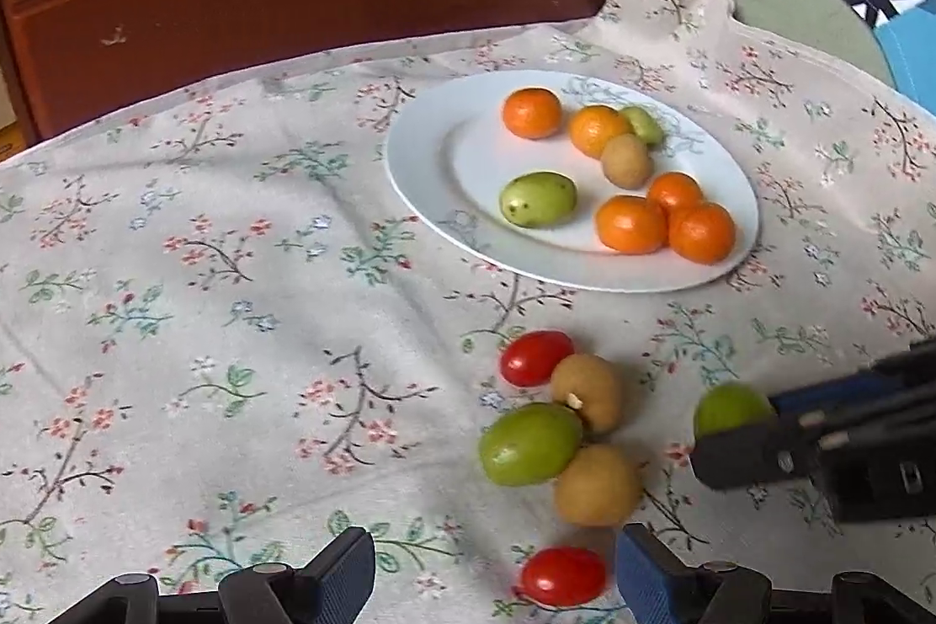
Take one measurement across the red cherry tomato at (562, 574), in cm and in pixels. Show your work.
Actual span ≈ 1.9 cm
Edge pixels: (559, 608), (566, 546)
Apparent span = √((566 - 559)² + (608 - 546)²) = 62 px
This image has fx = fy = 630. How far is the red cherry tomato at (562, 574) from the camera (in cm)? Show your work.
Distance = focal length · actual span / apparent span = 630 · 1.9 / 62 = 19.3 cm
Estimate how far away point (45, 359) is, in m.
0.23
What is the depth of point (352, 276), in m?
0.27
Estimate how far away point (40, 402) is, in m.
0.21
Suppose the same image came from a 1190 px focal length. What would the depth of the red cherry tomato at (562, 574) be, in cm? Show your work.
Distance = focal length · actual span / apparent span = 1190 · 1.9 / 62 = 36.5 cm
